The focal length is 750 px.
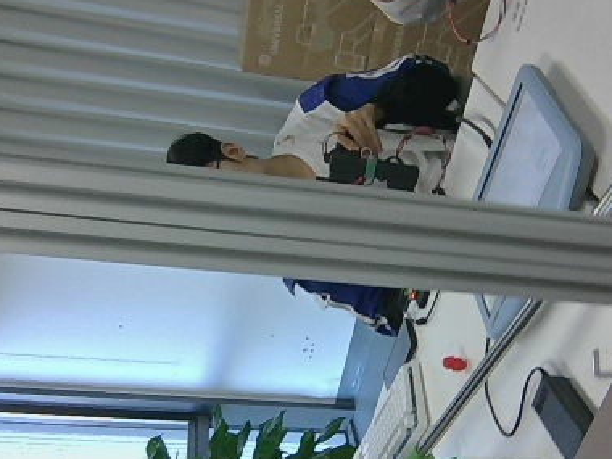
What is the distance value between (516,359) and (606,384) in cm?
19.9

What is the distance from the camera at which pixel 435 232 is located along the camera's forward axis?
503 millimetres

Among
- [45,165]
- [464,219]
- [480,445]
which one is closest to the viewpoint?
[45,165]

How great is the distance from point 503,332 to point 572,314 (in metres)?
0.106

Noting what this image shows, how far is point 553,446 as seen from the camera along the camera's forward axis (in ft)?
2.746

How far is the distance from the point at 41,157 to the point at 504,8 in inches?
32.73

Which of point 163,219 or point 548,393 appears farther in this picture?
point 548,393

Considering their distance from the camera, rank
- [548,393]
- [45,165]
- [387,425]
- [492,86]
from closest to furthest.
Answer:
[45,165] → [548,393] → [492,86] → [387,425]

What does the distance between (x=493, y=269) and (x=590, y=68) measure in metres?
0.441

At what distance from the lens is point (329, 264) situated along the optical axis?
1.644ft

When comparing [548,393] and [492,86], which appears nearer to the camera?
[548,393]

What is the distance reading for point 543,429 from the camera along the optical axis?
86.1 cm

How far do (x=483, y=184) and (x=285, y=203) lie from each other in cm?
60.9

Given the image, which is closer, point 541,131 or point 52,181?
point 52,181

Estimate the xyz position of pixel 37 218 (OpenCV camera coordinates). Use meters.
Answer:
(-0.162, -0.007, 0.460)

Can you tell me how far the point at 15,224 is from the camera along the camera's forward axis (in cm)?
46.0

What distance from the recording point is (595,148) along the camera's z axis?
0.823 meters

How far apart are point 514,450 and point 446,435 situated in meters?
0.230

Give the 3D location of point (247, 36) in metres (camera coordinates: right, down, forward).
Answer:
(-0.220, -0.724, 2.857)

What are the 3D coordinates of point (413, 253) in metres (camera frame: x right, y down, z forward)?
(0.072, 0.016, 0.504)

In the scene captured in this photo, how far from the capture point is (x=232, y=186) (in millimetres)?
473

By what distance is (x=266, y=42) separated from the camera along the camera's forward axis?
2.867 m

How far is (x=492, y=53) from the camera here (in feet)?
3.707
